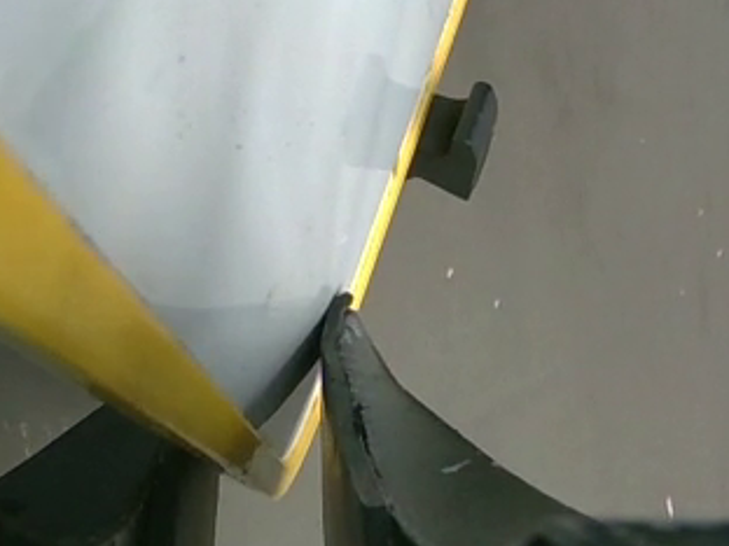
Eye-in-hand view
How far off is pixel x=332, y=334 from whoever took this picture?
Roughly 13.1 centimeters.
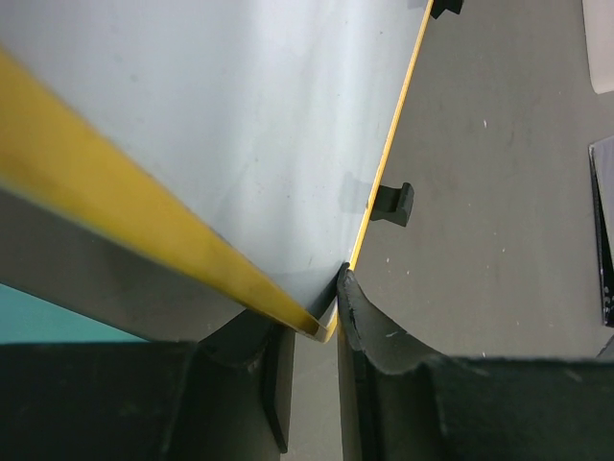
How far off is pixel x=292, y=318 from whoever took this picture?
Roughly 9.9 centimeters.
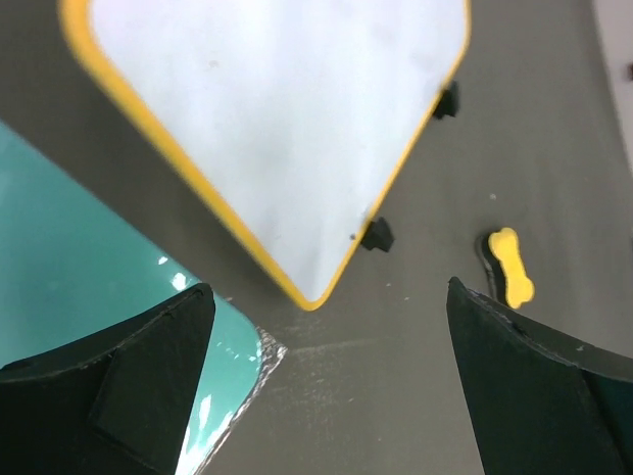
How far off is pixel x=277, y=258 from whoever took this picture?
Roughly 22.2 centimeters.
